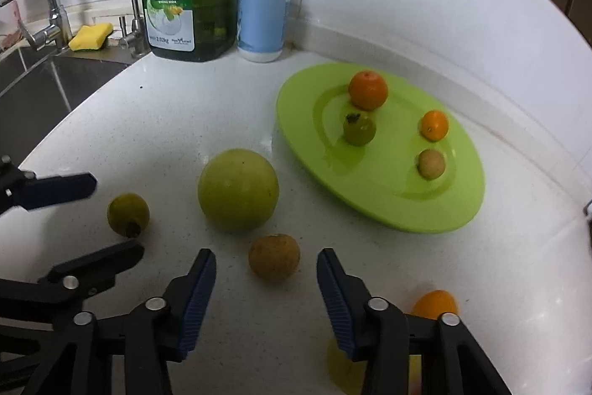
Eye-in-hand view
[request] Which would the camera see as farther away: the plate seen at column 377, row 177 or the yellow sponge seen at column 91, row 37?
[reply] The yellow sponge.
